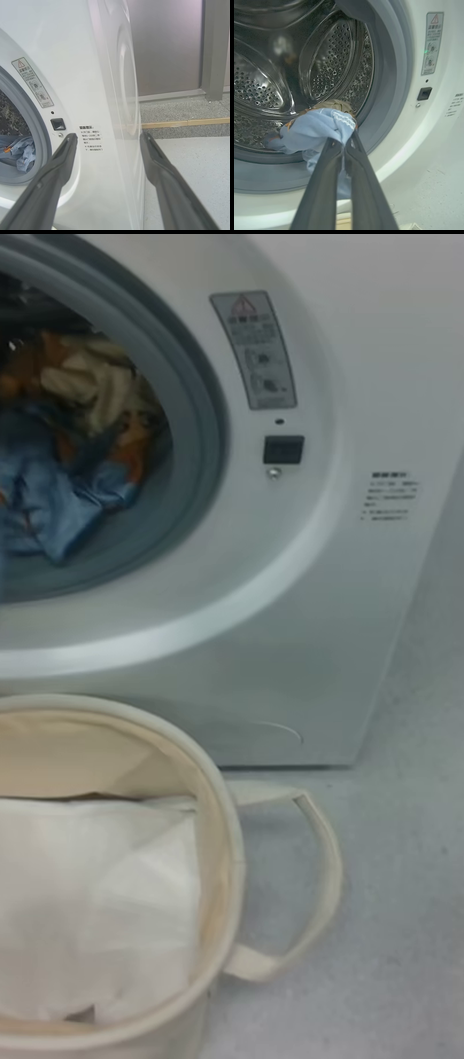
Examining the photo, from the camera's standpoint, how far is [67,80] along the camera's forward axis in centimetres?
21.1

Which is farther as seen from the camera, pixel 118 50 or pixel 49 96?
pixel 118 50

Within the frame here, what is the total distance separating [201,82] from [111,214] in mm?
1071

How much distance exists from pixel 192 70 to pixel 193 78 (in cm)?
5.4

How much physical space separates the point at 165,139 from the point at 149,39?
64.6 centimetres

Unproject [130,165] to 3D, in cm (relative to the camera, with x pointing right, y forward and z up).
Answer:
(3.3, 33.5, -10.8)

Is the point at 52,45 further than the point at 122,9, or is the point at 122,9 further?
the point at 122,9

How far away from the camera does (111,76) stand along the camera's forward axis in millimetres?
237

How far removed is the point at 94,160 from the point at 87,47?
6.98 inches

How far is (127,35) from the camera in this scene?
443 millimetres

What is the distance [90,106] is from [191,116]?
86.0cm

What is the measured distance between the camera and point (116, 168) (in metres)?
0.268

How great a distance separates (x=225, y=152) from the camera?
78.1 centimetres

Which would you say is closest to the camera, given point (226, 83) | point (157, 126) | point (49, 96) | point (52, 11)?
point (52, 11)

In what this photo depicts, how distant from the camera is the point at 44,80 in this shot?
23.5 centimetres

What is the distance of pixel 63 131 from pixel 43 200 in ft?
0.729

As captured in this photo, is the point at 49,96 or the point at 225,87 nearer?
the point at 49,96

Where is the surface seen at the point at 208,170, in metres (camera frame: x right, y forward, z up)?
(0.414, 0.707, -0.248)

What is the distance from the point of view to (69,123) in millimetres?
265

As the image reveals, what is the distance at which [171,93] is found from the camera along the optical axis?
115.8 cm

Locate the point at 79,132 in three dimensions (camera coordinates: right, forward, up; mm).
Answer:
(-56, 246, -28)

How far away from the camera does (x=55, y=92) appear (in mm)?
220

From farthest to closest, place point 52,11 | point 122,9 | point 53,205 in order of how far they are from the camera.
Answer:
1. point 122,9
2. point 52,11
3. point 53,205
